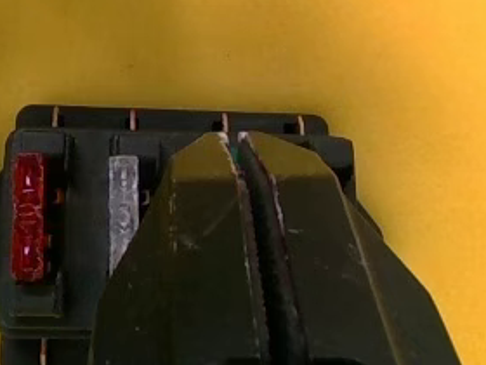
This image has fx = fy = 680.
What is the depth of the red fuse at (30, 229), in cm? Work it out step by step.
Physical size ≈ 2.1 cm
Edge pixels: (30, 153), (30, 282)
Size in pixels = 282 − 153 = 129 px
Depth = focal length × physical size / size in pixels = 680 × 2.1 / 129 = 11.1 cm
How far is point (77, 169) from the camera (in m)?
0.125
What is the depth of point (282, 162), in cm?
8.3
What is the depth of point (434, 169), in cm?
13.7
